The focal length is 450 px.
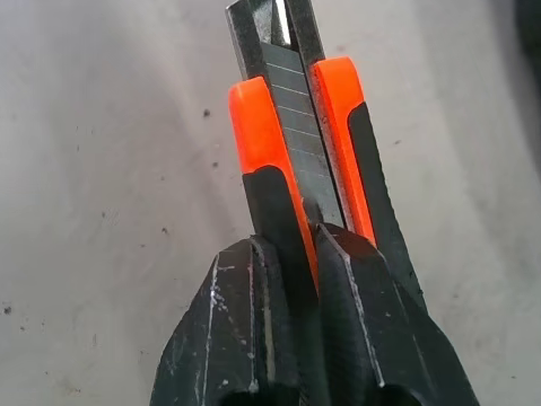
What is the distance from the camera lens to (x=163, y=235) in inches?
4.54

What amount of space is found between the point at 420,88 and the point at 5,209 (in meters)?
0.121

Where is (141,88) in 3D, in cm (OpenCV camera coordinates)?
(-3.3, -3.0, 11.5)

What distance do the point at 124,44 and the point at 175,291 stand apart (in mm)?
66

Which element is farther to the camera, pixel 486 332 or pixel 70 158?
pixel 486 332

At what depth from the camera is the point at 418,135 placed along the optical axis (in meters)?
0.137

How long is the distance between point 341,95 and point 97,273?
7.5 centimetres

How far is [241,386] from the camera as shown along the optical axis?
0.057 m

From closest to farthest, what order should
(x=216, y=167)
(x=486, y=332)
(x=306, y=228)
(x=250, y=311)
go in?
1. (x=250, y=311)
2. (x=306, y=228)
3. (x=216, y=167)
4. (x=486, y=332)

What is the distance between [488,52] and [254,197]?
0.320ft

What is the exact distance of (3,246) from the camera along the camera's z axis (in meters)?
0.105

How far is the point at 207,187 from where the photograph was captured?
0.118 m

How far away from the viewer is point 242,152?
10.4 cm

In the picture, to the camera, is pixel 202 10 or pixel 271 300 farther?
pixel 202 10

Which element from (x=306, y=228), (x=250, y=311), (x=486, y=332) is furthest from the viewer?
(x=486, y=332)

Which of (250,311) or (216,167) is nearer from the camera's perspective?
(250,311)

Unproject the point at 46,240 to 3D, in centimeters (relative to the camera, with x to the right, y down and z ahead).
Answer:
(-5.6, 0.9, 10.8)

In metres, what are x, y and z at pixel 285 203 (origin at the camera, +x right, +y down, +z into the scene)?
(0.003, 0.000, 0.099)

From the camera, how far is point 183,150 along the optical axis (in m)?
0.117

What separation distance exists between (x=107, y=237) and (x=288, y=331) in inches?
2.53

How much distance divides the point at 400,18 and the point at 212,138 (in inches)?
2.70

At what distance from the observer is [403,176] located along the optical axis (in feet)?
0.441

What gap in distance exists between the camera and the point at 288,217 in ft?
0.322
